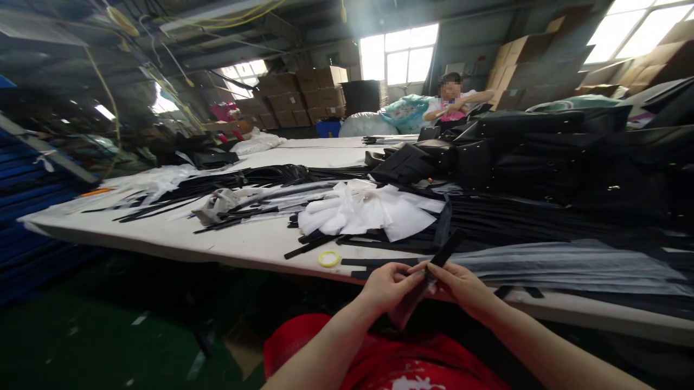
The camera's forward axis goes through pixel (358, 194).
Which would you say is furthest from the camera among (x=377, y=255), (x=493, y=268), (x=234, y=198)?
(x=234, y=198)

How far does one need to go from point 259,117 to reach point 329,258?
7.03 m

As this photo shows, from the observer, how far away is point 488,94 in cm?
133.0

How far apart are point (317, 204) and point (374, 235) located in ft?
0.87

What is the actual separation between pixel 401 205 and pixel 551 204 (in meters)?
0.59

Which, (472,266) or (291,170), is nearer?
(472,266)

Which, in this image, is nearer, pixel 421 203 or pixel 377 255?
pixel 377 255

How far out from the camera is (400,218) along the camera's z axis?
54.3 cm

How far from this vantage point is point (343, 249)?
53.4 cm

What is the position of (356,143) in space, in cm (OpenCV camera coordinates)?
(-2.1, -61.2, 153.7)

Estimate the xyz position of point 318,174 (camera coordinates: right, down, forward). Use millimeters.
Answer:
(-241, -157, 998)

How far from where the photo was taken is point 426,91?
5343 mm

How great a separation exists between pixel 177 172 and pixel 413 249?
1.67 m

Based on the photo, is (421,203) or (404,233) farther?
(421,203)

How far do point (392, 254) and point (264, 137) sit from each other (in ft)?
5.80

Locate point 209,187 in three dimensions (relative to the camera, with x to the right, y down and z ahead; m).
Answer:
(-0.892, -0.061, 1.013)

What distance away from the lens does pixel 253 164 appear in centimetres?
132.0

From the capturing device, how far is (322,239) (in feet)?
1.85

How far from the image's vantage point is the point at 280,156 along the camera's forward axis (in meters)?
1.44

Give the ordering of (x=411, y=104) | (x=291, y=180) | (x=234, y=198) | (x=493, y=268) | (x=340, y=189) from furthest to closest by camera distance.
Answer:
1. (x=411, y=104)
2. (x=291, y=180)
3. (x=234, y=198)
4. (x=340, y=189)
5. (x=493, y=268)

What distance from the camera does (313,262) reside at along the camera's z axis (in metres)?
0.50

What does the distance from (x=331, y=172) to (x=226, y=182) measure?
618 millimetres

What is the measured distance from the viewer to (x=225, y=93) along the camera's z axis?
6310 millimetres
